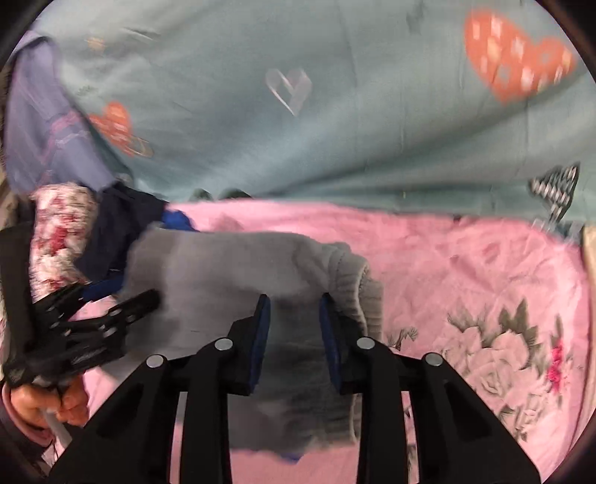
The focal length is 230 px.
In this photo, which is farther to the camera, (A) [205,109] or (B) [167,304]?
(A) [205,109]

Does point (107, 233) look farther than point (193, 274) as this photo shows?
Yes

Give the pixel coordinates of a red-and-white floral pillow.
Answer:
[60,238]

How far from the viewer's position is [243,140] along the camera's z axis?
0.895 ft

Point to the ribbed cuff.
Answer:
[357, 290]

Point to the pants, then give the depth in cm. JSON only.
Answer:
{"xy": [231, 275], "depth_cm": 14.2}

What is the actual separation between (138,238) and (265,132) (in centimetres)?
30.7

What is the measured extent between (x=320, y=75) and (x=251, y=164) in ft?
0.494

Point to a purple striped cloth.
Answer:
(40, 123)

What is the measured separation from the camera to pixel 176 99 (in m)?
0.231

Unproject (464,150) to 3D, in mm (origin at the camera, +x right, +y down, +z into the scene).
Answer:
(195, -108, 194)

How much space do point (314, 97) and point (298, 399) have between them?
25.6 centimetres

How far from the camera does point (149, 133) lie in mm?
285

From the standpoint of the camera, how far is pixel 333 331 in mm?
84

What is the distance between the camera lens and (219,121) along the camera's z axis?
0.255 metres

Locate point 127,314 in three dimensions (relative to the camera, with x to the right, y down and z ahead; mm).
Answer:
(-136, 57, 143)

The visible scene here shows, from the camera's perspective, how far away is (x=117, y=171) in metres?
0.401

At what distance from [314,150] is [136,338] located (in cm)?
26.7

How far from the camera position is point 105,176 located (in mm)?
386

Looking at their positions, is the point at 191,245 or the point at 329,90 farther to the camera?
the point at 329,90

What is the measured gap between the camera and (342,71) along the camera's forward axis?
17.3 cm
